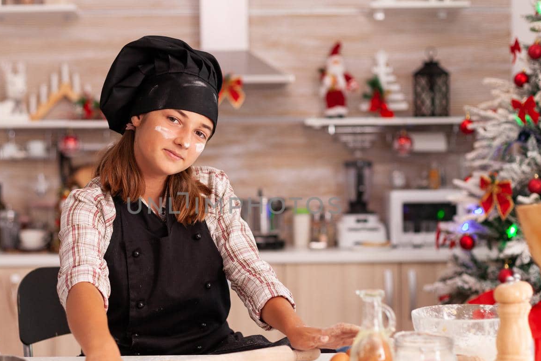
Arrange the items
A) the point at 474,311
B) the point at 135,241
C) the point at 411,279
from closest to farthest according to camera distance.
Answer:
the point at 474,311, the point at 135,241, the point at 411,279

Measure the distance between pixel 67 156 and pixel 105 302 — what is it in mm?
2408

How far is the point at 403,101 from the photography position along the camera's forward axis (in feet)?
12.5

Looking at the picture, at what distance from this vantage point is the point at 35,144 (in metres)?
3.66

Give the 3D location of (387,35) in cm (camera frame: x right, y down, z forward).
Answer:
(61, -76, 386)

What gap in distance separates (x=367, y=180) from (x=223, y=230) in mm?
2098

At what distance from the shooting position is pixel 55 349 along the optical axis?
3236mm

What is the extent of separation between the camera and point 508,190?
264 centimetres

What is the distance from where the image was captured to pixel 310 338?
4.43 feet

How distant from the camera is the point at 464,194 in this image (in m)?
2.87

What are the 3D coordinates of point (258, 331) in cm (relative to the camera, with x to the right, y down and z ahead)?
(-6, 70, 335)

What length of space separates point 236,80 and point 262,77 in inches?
5.0

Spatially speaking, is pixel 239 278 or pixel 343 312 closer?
pixel 239 278

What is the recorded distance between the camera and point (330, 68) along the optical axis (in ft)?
12.2

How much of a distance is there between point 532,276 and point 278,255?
3.75 feet

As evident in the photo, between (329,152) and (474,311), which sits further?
(329,152)

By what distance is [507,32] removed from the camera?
12.7 ft

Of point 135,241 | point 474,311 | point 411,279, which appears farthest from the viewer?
point 411,279

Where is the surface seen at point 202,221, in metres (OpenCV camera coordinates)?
(-0.17, 0.10, 1.79)

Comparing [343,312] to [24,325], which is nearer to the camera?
[24,325]

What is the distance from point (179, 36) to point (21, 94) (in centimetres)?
87

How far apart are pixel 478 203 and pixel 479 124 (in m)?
0.30

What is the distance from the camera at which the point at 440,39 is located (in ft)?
12.7
